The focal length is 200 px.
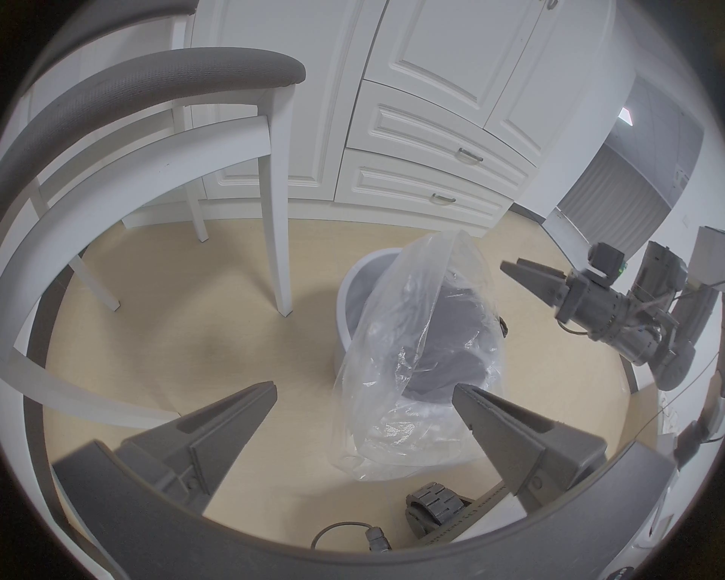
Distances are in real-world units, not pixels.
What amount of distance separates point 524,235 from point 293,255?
1.667 meters

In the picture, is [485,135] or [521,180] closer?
[485,135]

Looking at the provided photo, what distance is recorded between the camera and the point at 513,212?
1511 millimetres

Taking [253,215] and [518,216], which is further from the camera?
[518,216]

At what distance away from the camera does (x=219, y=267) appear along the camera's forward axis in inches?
17.94

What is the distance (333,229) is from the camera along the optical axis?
2.137ft

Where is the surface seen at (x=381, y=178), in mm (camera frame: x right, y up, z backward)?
(62, 352, -562)

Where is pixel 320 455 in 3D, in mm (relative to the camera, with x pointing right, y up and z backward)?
(-77, -303, -289)

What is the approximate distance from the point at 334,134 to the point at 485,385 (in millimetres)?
604

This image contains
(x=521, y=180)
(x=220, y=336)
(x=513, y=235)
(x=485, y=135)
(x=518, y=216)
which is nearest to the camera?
(x=220, y=336)

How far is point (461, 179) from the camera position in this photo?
0.597 metres

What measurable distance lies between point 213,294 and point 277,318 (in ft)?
0.592

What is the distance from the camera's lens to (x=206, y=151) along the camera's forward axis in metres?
0.106

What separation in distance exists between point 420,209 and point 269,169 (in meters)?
0.638

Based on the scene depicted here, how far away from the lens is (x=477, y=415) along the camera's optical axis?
0.066 metres

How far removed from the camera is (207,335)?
355mm

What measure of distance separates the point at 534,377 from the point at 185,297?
107.7 centimetres

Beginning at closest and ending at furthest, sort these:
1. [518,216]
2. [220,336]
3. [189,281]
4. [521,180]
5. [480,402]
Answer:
[480,402] < [220,336] < [189,281] < [521,180] < [518,216]

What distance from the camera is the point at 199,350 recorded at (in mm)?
331

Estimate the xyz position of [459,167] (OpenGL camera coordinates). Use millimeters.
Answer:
(329, 416, -550)

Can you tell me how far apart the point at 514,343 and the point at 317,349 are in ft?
2.140

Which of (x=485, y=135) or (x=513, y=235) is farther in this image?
(x=513, y=235)

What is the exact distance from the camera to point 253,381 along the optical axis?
33.9 cm
